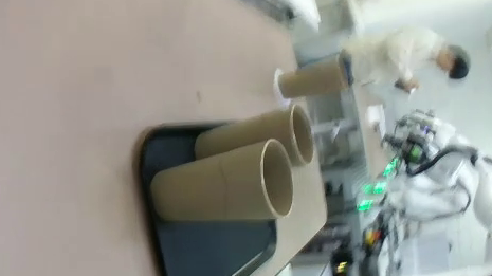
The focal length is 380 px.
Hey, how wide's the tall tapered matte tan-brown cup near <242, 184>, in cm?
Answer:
7.4 cm
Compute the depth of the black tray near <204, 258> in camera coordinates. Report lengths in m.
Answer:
0.542 m
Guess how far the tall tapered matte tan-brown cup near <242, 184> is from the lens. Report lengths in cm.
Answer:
38.4 cm
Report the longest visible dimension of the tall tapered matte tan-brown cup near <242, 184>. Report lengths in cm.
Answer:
16.7 cm
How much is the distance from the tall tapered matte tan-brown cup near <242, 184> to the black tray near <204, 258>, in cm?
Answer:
19.5 cm
